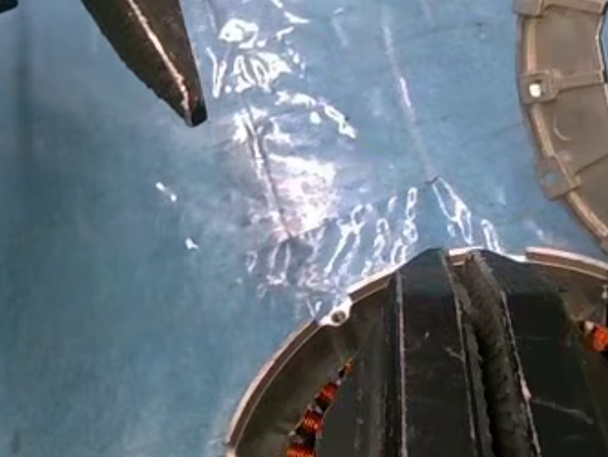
(1) Less than 4 in between the lens and the point at column 422, row 132?
Solution: No.
(2) Which would the camera see as farther away: the point at column 475, row 86 or the point at column 112, row 11?
Solution: The point at column 475, row 86.
(3) Compare the depth of the point at column 205, row 375 and the point at column 86, row 247; which is closer to the camera?
Solution: The point at column 205, row 375.
(4) depth of the point at column 26, row 302
Use inches.
Solution: Roughly 8.0 in.
(5) how far is it the point at column 86, row 247 to the point at column 26, row 302
Use inches.
Solution: Roughly 0.8 in.
